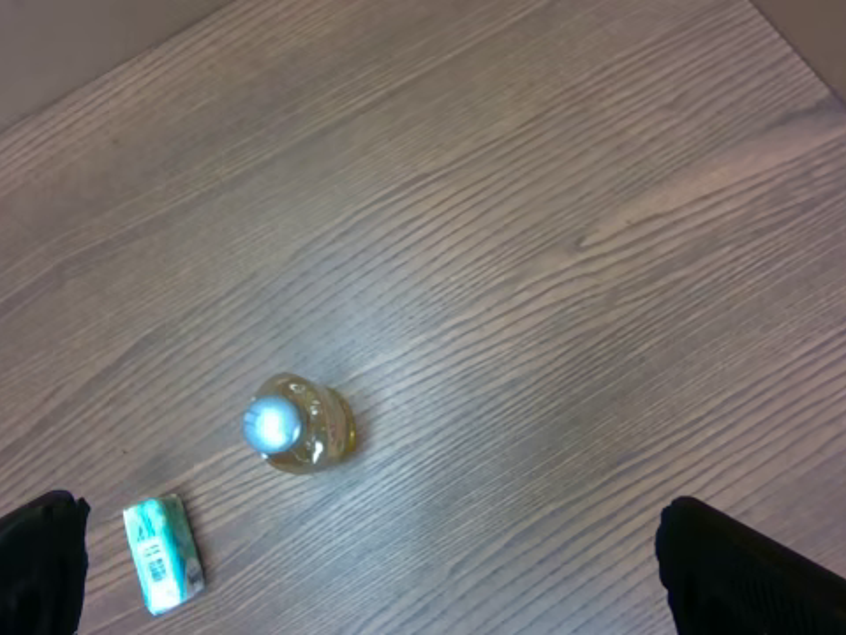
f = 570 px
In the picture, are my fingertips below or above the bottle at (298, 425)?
The fingertips appear below the bottle at (298, 425) in the picture.
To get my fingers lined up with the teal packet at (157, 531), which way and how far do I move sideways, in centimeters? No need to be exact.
Just about 16 cm to the left.
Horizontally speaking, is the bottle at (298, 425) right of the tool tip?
no
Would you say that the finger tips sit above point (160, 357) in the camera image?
No.
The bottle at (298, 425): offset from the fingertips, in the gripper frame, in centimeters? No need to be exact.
Shift 6 cm to the left, 15 cm down and 24 cm forward.
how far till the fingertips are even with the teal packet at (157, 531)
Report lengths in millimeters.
Around 231 mm forward.
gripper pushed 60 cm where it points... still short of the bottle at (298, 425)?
no
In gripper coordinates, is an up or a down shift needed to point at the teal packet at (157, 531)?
The gripper should go down.
